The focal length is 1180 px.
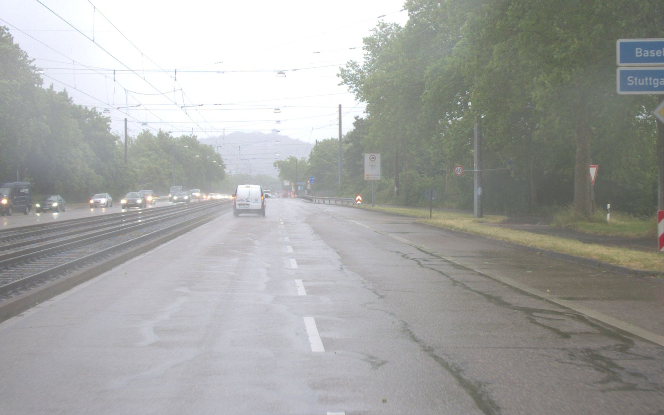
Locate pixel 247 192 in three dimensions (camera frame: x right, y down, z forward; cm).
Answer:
(-448, -58, 6475)

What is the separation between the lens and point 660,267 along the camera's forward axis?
21539mm

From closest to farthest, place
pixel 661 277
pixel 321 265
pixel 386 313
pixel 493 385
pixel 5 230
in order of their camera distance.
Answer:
pixel 493 385, pixel 386 313, pixel 661 277, pixel 321 265, pixel 5 230

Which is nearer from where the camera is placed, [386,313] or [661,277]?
[386,313]

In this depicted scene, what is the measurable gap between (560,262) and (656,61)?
4.57 m

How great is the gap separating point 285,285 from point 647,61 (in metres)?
9.97

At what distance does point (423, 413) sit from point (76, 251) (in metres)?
24.1

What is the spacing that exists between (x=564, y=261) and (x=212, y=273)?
812cm

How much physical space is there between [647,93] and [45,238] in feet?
75.6

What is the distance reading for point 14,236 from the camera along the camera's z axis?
40684 mm

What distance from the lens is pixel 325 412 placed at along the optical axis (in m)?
8.25

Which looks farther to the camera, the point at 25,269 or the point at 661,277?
the point at 25,269

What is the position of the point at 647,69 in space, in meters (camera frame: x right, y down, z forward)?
(6.56, -2.75, 24.47)

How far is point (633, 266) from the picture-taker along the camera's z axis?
2238cm

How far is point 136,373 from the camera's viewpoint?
9.88m

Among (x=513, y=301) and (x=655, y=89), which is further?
(x=655, y=89)

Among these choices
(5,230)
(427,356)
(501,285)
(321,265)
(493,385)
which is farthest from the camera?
(5,230)

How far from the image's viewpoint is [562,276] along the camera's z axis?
2110 cm

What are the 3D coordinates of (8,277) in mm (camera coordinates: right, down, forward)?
(-6128, 1397, 22571)

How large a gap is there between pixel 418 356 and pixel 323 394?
2.33 metres

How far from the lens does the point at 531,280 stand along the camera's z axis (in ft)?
66.6

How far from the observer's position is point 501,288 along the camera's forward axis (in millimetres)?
18665

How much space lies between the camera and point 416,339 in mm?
12252
